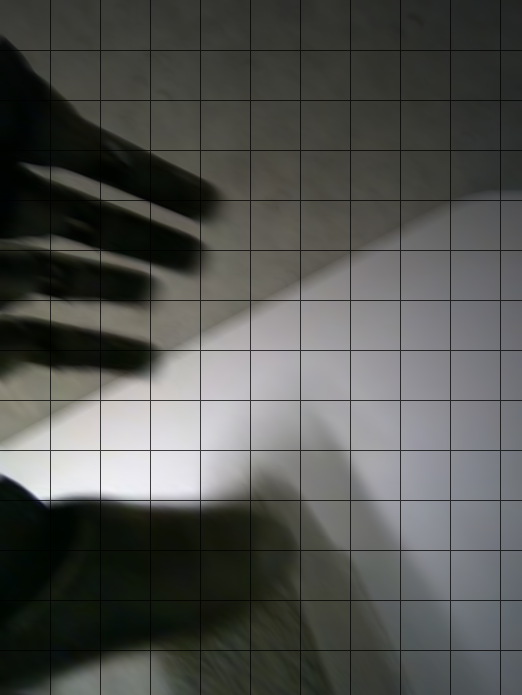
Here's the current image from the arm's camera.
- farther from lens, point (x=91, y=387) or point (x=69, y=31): point (x=91, y=387)
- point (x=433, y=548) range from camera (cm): 16.4
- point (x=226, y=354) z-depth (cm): 46.1
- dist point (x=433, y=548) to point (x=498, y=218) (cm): 37.9
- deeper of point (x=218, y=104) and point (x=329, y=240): point (x=329, y=240)
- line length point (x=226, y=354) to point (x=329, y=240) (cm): 20.5
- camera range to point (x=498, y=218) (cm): 42.8
